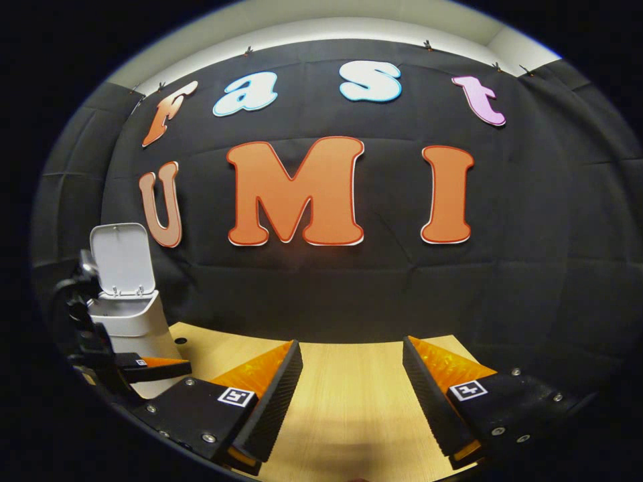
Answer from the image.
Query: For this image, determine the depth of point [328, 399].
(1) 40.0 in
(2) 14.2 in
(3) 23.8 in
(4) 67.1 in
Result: (2) 14.2 in
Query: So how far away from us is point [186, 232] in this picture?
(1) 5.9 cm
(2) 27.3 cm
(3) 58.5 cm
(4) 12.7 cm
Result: (3) 58.5 cm
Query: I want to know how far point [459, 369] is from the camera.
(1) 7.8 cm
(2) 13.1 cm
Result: (1) 7.8 cm
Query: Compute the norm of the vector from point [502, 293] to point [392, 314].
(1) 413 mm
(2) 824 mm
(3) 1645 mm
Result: (1) 413 mm
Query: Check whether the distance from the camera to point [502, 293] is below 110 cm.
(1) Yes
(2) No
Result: (1) Yes
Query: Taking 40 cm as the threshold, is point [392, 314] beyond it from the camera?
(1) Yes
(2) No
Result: (1) Yes
